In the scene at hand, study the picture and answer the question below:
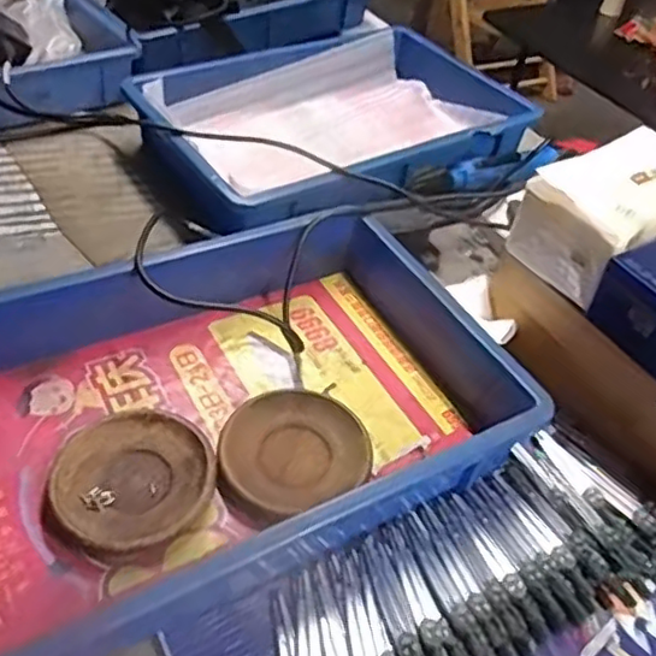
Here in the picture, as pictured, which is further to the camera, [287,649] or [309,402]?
[309,402]

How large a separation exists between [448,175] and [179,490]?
1.548 feet

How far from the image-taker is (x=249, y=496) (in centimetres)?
51.7

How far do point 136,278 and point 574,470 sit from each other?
38.9 centimetres

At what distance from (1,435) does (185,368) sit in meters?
0.149

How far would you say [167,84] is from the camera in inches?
32.79

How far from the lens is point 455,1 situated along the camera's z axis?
6.699ft

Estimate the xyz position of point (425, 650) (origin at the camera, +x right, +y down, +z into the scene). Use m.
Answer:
(0.060, 0.200, 0.451)

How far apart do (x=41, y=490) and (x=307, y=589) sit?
198mm

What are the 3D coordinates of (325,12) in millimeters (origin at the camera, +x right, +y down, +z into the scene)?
(-4, -471, 1049)

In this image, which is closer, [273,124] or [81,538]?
[81,538]

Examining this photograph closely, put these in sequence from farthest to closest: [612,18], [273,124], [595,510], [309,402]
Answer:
[612,18] > [273,124] > [309,402] > [595,510]

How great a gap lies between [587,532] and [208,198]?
44.4cm

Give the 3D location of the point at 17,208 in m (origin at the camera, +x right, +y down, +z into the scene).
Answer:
(-0.325, -0.125, 0.745)

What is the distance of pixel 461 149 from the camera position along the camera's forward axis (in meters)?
0.810

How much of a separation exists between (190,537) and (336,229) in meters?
0.315

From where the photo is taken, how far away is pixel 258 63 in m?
0.910

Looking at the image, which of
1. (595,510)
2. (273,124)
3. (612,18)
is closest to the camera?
(595,510)

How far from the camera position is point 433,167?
802 millimetres

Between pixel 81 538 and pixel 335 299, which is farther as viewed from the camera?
pixel 335 299

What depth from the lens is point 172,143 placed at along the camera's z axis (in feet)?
2.410

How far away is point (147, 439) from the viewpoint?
1.799 feet

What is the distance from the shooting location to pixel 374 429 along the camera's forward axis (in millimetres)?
587
